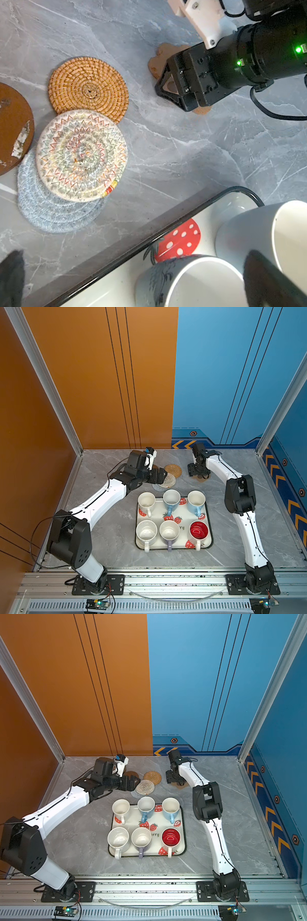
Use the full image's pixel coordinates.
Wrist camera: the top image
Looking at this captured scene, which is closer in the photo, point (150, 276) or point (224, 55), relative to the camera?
point (150, 276)

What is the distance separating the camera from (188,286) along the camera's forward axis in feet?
0.929

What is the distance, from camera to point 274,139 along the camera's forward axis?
43.4cm

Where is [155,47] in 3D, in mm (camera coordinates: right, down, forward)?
(3, -166, 396)

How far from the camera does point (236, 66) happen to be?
0.258 m

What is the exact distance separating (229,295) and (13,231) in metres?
0.213

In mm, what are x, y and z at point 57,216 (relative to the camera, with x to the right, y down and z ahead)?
(-105, 61, 269)

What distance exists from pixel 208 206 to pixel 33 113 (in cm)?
24.8

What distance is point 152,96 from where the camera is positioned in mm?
366

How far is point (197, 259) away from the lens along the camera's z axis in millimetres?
204

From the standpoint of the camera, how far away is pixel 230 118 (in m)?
0.410

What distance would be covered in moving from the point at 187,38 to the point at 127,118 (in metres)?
0.197

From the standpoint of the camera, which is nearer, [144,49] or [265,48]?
[265,48]

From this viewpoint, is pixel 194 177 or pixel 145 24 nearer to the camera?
pixel 194 177

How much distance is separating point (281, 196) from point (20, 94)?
0.393 metres

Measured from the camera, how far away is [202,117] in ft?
1.281

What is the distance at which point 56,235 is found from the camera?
0.270 meters
